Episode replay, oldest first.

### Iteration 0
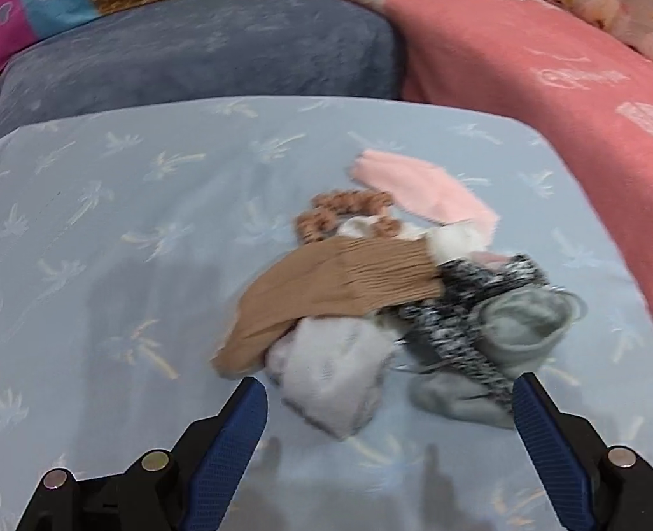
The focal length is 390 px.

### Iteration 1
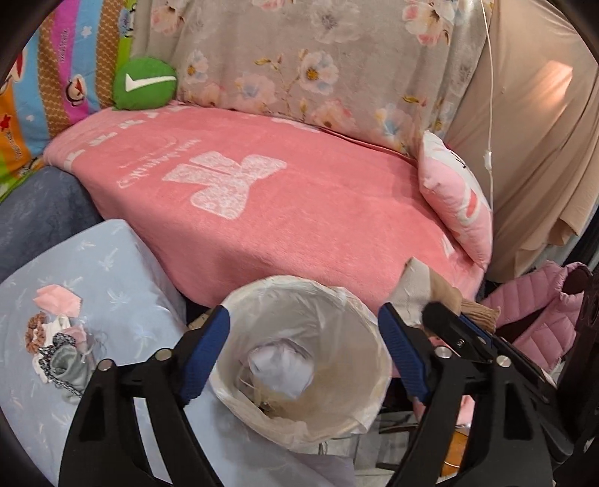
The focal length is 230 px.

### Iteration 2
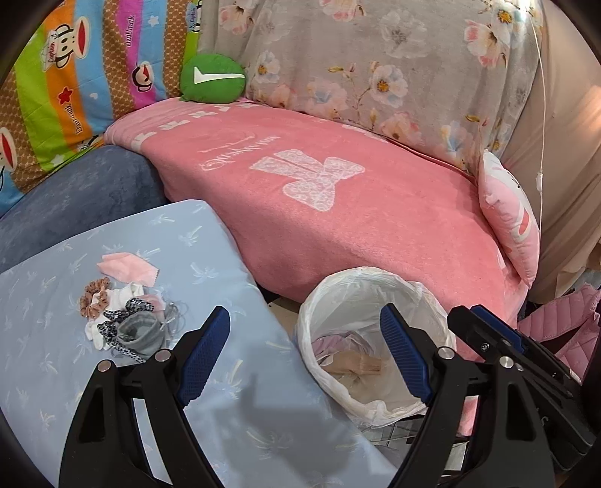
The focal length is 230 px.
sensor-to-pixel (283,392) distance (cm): 23.6
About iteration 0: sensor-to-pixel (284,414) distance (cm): 20.1
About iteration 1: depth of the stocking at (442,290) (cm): 13.9
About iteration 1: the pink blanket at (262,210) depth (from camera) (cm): 42.6
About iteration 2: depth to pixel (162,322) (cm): 23.8
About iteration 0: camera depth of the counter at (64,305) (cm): 23.1
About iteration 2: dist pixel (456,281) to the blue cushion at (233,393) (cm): 41.2
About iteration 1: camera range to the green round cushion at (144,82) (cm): 68.2
